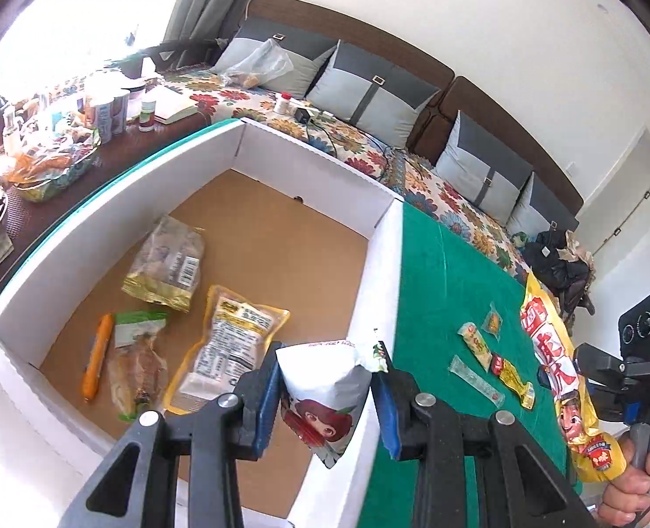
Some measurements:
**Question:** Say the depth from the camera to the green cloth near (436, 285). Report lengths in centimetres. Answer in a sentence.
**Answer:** The camera sees the green cloth near (436, 285) at a depth of 50.7 centimetres.

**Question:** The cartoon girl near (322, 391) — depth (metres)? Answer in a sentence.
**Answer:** Relative to the camera, the cartoon girl near (322, 391) sits at a depth of 0.086 metres.

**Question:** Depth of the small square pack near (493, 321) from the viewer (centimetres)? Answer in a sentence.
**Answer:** From the viewpoint of this photo, the small square pack near (493, 321) is 49.7 centimetres away.

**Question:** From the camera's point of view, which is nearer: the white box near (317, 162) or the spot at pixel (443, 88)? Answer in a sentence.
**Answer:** Of the white box near (317, 162) and the spot at pixel (443, 88), the one in front from the camera's view is the white box near (317, 162).

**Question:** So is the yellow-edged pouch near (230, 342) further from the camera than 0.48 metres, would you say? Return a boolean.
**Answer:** False

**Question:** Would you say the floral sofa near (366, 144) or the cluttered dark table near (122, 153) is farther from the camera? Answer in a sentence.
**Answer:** Between the floral sofa near (366, 144) and the cluttered dark table near (122, 153), the more distant from the lens is the floral sofa.

